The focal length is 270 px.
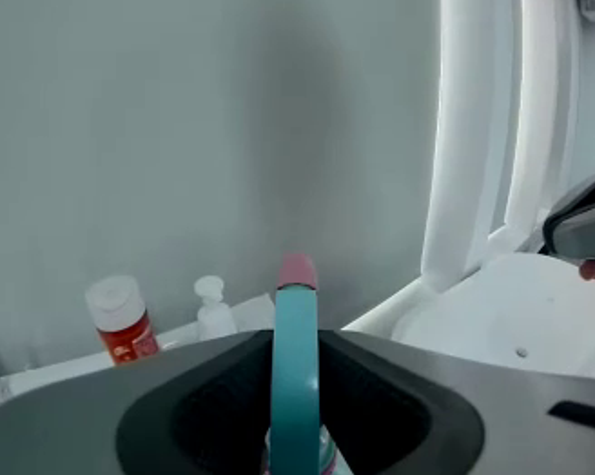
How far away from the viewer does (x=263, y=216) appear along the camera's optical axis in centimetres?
61.8

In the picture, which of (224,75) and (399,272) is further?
(399,272)

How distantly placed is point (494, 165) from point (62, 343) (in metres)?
1.361

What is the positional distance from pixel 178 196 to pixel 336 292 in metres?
0.572

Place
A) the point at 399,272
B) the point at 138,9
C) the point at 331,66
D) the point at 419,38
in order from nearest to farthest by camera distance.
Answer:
the point at 138,9
the point at 331,66
the point at 419,38
the point at 399,272

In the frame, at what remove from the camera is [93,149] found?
0.385 meters

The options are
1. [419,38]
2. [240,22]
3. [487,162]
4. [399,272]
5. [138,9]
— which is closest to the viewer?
[138,9]

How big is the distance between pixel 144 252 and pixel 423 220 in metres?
0.949

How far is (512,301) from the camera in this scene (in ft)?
2.961

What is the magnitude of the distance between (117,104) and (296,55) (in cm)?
37.2

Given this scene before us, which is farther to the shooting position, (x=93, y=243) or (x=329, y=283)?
(x=329, y=283)

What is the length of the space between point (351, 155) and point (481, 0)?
721 mm

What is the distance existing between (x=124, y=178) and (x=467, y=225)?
1066 mm

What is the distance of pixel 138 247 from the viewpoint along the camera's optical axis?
49.3 cm

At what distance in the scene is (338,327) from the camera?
95.2cm

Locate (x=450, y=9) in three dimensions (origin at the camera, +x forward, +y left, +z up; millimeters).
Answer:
(673, -538, 772)

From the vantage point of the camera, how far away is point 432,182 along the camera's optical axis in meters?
0.963

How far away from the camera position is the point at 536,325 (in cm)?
82.3

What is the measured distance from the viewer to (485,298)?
0.908 meters

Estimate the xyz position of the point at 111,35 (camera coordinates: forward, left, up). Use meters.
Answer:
(0.323, 0.310, 0.319)

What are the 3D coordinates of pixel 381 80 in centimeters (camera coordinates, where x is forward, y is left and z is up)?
(65.3, -23.3, 42.6)

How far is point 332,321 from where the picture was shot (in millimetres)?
924
